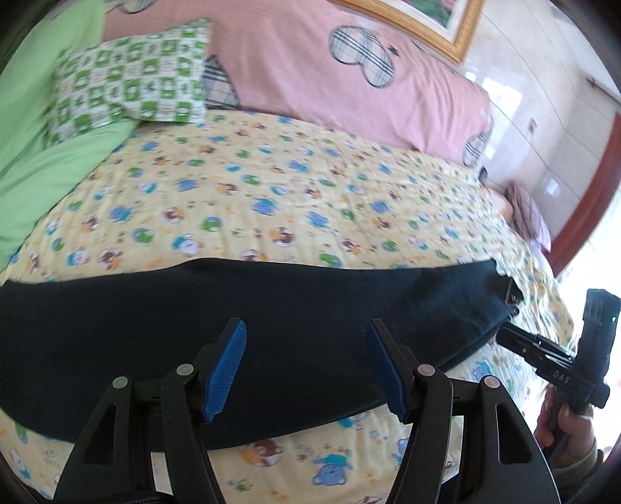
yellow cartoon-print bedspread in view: yes
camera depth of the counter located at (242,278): not in the image
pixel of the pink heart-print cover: (330,70)
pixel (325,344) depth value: 217 millimetres
